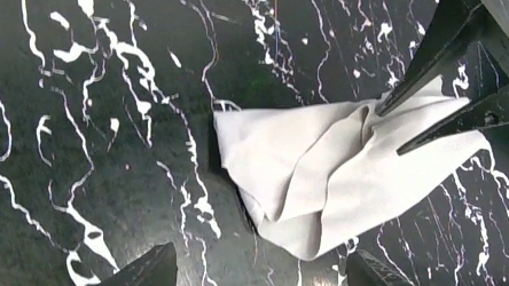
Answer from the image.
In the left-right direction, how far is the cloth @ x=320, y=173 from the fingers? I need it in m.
Approximately 0.036m right.
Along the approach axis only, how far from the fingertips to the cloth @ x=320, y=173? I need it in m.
Roughly 0.136m.
